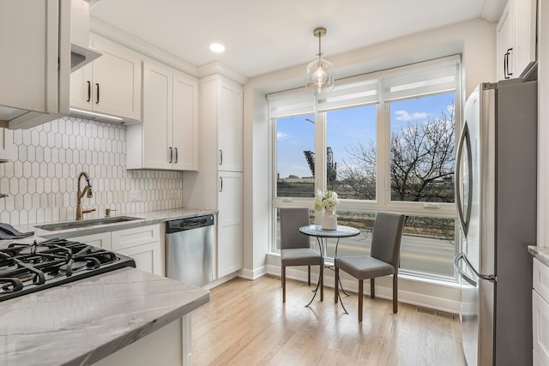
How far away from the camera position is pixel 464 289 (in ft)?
6.82

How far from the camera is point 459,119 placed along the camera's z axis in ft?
8.99

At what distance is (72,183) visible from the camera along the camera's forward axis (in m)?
2.64

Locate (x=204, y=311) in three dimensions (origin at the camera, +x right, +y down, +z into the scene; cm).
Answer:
(-68, 125, 276)

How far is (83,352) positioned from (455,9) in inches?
121

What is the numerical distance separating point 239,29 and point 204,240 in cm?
218

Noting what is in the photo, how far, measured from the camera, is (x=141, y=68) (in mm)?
2912

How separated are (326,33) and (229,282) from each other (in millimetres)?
2988

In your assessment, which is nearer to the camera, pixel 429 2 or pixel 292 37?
pixel 429 2

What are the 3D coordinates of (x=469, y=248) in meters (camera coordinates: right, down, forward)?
(1.28, 0.43, 1.87)

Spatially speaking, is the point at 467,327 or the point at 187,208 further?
the point at 187,208

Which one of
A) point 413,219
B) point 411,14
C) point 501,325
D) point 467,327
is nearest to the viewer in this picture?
point 501,325

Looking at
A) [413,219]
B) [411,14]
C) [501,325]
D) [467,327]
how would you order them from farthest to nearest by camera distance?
[413,219] > [411,14] > [467,327] > [501,325]

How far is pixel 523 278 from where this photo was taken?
1486mm

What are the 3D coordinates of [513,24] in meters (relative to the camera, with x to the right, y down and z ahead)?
(1.57, -1.04, 1.87)

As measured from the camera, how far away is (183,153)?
334cm

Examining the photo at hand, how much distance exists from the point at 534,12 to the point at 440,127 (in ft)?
4.76

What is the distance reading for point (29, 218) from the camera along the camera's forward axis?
237 cm

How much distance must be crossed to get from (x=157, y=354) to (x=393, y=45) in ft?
10.2

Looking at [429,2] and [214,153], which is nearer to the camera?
[429,2]

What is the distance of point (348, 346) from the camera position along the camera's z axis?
2164mm

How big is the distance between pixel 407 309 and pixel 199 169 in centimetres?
275

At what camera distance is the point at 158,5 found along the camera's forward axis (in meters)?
2.25
